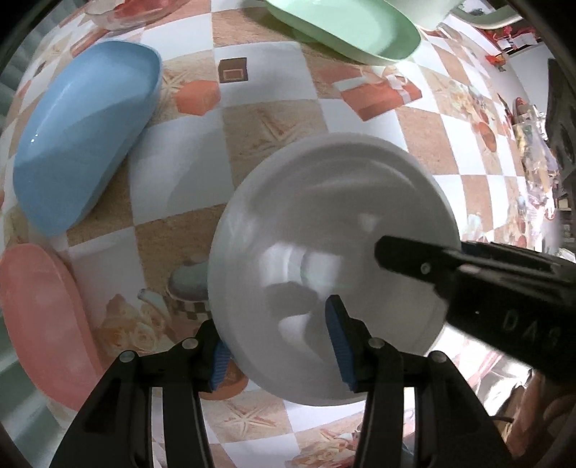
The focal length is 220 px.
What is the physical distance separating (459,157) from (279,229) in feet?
0.583

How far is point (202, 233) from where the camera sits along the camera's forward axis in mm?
115

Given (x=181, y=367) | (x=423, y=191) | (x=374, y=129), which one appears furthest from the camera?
(x=374, y=129)

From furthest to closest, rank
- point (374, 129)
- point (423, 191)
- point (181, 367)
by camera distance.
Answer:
point (374, 129), point (423, 191), point (181, 367)

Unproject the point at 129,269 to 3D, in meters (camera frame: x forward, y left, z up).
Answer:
(0.108, 0.091, -0.015)

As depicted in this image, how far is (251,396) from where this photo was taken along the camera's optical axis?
12.8 cm

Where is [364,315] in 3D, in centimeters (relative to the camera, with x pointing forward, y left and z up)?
(13.2, -5.2, -4.6)

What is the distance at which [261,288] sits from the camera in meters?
0.117

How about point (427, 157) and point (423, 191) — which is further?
point (427, 157)

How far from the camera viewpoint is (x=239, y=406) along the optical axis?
0.128 m

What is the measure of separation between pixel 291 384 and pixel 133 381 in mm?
68

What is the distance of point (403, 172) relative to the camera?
0.322ft

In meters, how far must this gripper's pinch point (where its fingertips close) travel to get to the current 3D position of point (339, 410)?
0.113

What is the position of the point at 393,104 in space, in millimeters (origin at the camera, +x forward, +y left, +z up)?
(126, -82, 104)

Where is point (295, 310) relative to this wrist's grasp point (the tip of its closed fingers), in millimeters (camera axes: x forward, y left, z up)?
(-6, -7, -3)

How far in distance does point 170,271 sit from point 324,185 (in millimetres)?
95

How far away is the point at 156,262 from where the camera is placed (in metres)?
0.111

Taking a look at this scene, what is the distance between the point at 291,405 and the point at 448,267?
140 millimetres

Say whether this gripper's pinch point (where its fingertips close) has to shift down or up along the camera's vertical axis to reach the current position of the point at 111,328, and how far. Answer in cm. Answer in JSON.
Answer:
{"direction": "down", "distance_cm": 2.2}

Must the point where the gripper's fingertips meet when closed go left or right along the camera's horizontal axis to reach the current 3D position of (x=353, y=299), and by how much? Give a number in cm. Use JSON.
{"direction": "right", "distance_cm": 4.4}

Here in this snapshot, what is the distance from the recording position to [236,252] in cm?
8.5

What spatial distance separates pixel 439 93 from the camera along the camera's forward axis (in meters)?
0.133

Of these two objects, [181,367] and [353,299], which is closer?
[181,367]

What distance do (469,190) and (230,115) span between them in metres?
0.206

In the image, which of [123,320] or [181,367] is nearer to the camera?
[181,367]

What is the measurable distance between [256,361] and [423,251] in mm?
93

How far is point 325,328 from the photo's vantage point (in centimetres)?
12.6
